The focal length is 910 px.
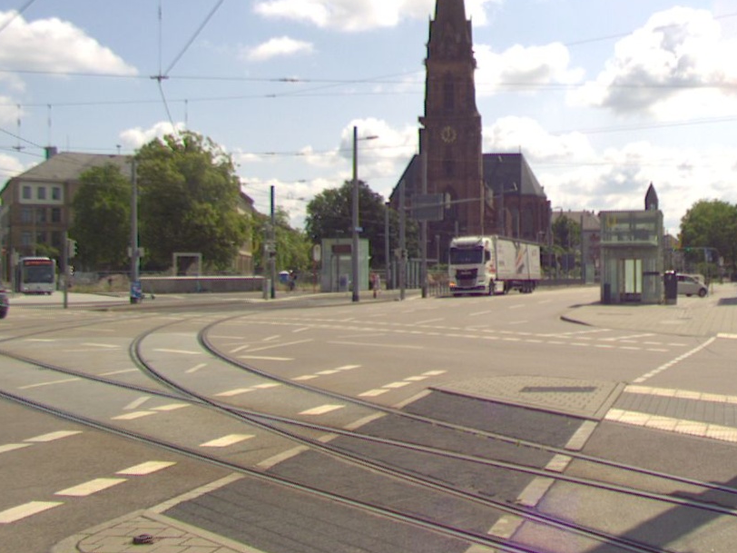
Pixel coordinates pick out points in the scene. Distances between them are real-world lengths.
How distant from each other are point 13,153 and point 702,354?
22.5m

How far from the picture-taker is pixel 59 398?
43.6 feet

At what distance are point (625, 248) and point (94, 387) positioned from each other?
29.4 metres

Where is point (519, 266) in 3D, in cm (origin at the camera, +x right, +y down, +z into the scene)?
(1111, -68, 6553)

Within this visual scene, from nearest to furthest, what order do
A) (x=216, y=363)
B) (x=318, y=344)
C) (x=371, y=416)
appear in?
(x=371, y=416)
(x=216, y=363)
(x=318, y=344)

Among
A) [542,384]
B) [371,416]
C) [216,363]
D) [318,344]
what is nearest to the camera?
[371,416]

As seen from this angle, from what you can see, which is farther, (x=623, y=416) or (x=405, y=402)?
(x=405, y=402)

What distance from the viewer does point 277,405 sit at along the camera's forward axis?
1184cm

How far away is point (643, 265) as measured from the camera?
132ft

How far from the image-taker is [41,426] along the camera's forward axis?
10694 mm

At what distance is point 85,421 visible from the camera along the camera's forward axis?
1088 cm

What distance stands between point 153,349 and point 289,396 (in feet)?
35.4

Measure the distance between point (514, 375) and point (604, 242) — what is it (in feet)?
92.8

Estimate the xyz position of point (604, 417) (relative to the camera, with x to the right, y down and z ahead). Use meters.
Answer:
(2.50, 1.45, 9.33)

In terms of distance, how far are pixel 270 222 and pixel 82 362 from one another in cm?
4340

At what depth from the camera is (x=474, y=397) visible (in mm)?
11363

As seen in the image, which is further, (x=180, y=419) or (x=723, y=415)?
(x=180, y=419)

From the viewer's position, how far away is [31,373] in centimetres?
1702

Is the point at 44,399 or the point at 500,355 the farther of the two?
the point at 500,355

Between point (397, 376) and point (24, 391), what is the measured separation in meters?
5.35

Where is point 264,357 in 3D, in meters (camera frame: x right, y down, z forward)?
(-2.03, 1.61, 19.29)

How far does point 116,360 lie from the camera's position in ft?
64.6

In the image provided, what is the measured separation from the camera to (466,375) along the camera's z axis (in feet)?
46.6
